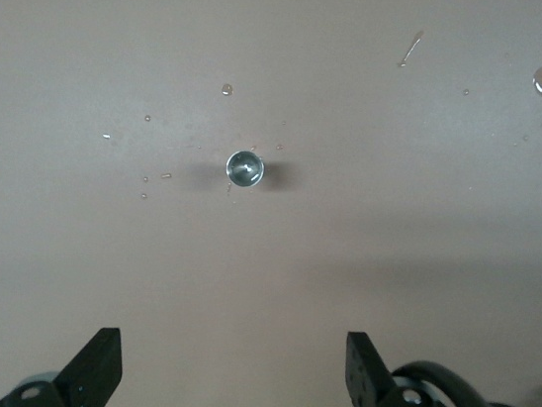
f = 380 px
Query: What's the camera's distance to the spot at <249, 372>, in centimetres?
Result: 64.9
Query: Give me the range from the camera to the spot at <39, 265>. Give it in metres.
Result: 0.632
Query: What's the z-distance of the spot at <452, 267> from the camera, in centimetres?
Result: 62.7
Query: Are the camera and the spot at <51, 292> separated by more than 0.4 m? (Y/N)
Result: Y
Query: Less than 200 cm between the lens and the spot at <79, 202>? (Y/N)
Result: Y
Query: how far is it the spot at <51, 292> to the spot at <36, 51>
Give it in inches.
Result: 15.6
